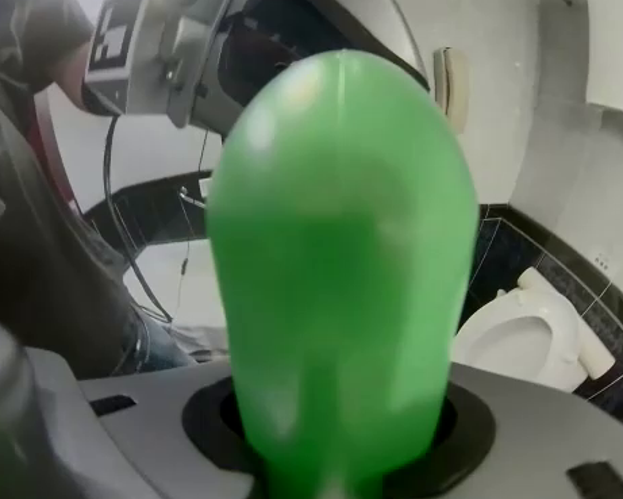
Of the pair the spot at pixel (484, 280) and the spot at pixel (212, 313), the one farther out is the spot at pixel (212, 313).
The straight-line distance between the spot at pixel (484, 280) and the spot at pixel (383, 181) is 40.4 in.
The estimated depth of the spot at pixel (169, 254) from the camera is 56.4 in.
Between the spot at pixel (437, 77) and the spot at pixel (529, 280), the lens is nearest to the spot at pixel (437, 77).
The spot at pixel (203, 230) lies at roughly 56.8 in from the camera.
